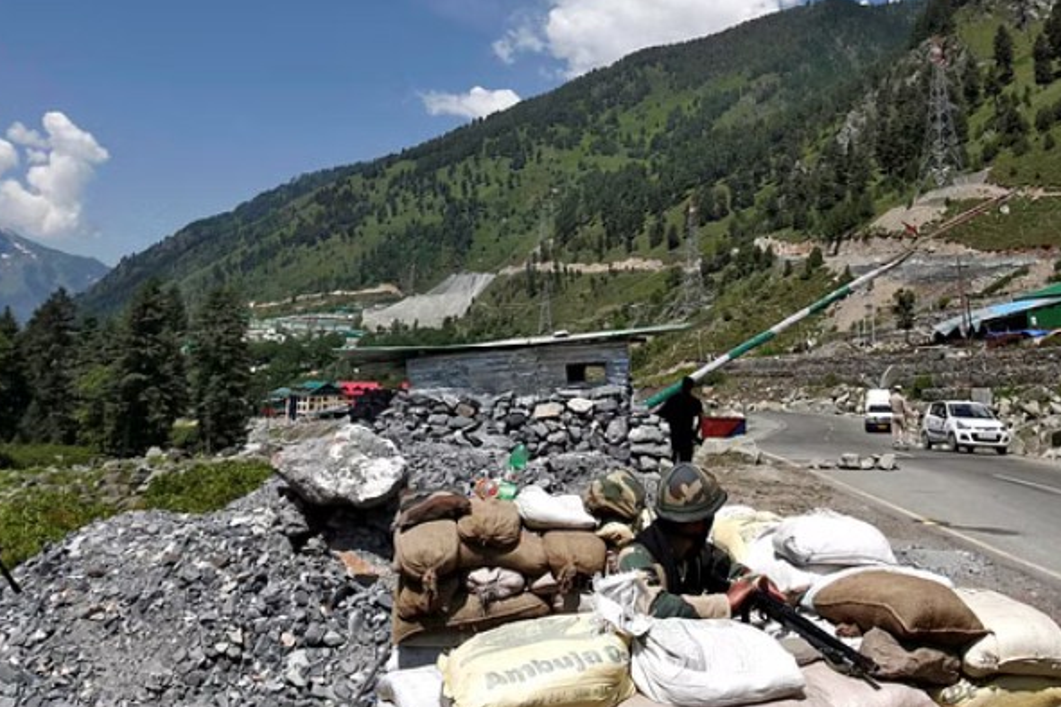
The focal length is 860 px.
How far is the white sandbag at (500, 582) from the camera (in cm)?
562.1
